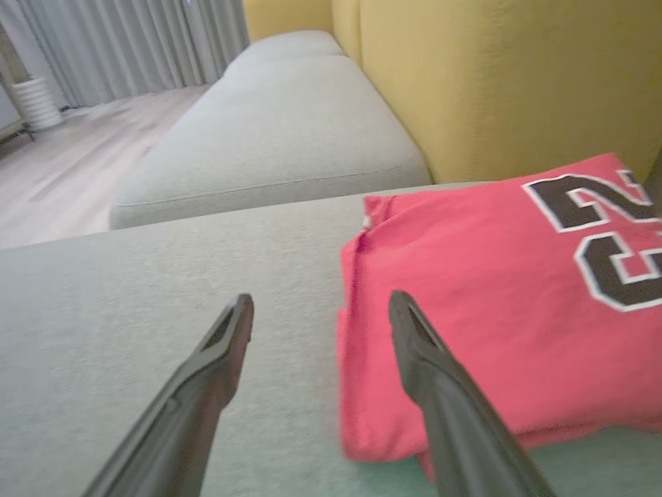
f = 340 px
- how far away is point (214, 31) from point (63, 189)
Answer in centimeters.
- Best guess: 222.4 cm.
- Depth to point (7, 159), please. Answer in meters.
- It's about 2.107 m away.
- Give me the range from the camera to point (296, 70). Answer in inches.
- Point (296, 70) sits about 42.4 in away.
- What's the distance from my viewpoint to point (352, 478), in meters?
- I'd estimate 0.153 m.
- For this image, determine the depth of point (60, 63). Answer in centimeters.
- I'd estimate 306.4 cm.
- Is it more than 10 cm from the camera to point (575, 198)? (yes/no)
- Yes
